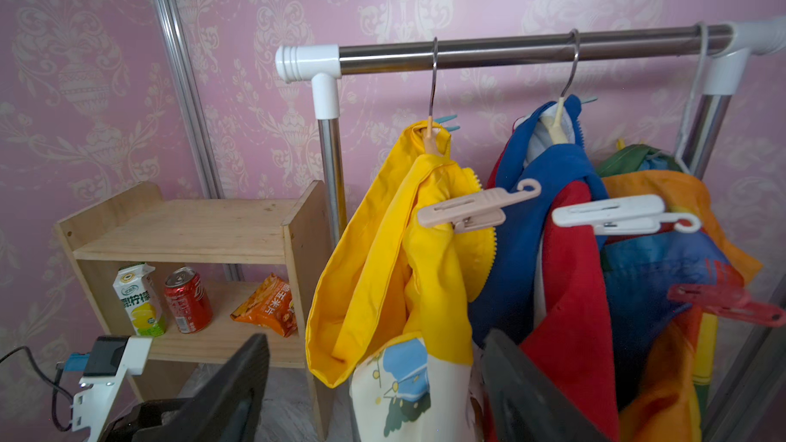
lateral gap from the fingertips to the white clothespin at (x=616, y=215)	Right 16.0 cm.
the beige-pink clothespin at (x=473, y=210) side relative to gripper (left/right)	Right.
fingers to the beige-pink clothespin at (x=473, y=210) forward along the gripper's pointing direction	10.0 cm.
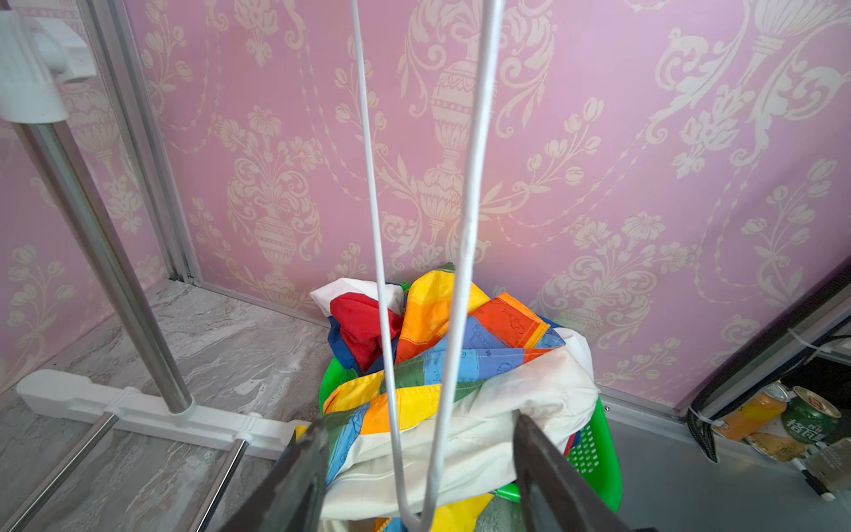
lateral gap from the fingertips to the green basket at (x=599, y=442)	Right 22.8 cm.
fingers to the green basket at (x=599, y=442) forward along the gripper's pointing direction	18.2 cm.
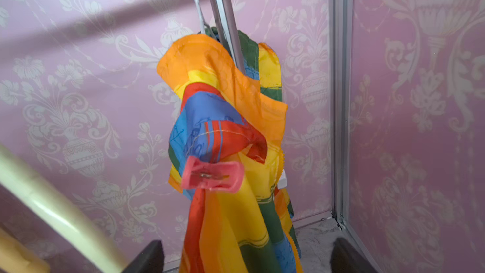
lateral gap from the fingertips to the rainbow jacket at (x=235, y=257)	Left 0.6 cm.
fingers to the rainbow jacket at (x=235, y=257) forward along the gripper's pointing direction	2.6 cm.
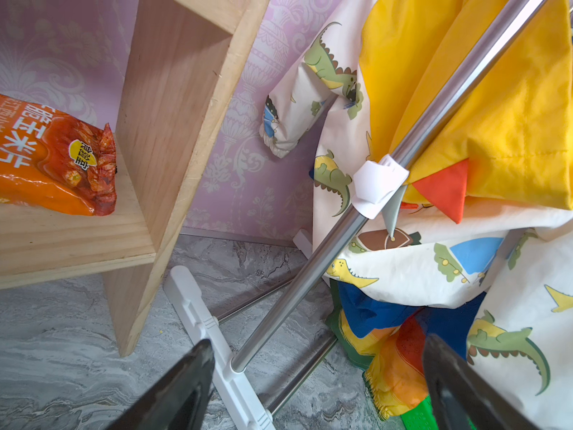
lateral gap from the fingertips to the bag at (x=34, y=167)	Left 22.2 cm.
fingers to the bag at (x=34, y=167) forward along the gripper's pointing direction	12.0 cm.
